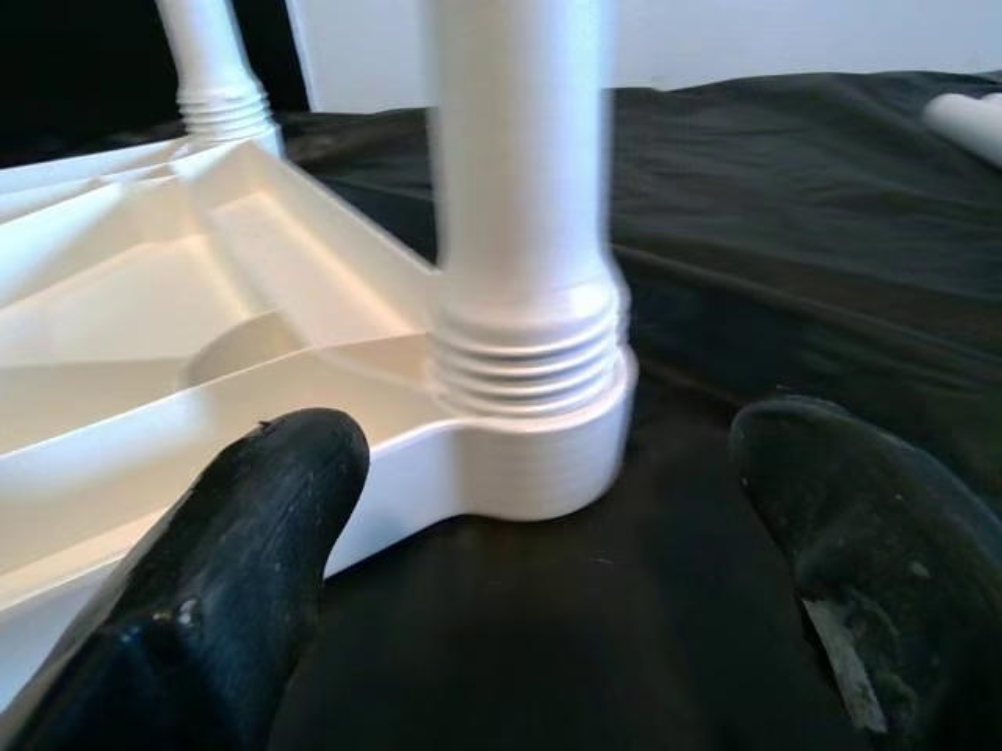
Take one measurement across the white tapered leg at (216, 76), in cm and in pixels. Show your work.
True size ≈ 3.3 cm
Edges: (178, 88), (248, 67)
Size in the image = √((248 - 178)² + (88 - 67)²) = 73 px
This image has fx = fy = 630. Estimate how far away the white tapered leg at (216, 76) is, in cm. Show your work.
Distance from the camera = focal length × true size / size in the image = 630 × 3.3 / 73 = 28.5 cm
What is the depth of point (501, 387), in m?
0.143
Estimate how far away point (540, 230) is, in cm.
12.8
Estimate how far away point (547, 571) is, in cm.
14.4
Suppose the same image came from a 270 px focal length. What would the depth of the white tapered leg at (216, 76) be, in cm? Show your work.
Distance from the camera = focal length × true size / size in the image = 270 × 3.3 / 73 = 12.2 cm
